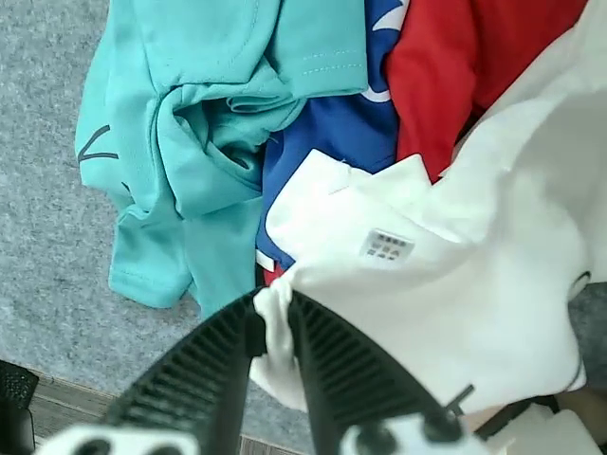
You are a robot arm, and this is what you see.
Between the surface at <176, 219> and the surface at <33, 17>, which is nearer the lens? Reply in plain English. The surface at <176, 219>, by the look of it.
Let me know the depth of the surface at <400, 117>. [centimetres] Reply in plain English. 20.1 centimeters or so.
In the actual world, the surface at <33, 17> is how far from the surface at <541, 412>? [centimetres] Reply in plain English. 37.6 centimeters
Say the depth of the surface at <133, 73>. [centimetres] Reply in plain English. Maybe 20.2 centimeters.
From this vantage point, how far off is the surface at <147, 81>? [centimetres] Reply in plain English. Estimated at 19.8 centimeters.
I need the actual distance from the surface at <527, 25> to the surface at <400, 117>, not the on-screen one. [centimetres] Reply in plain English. Looks like 7.3 centimeters.
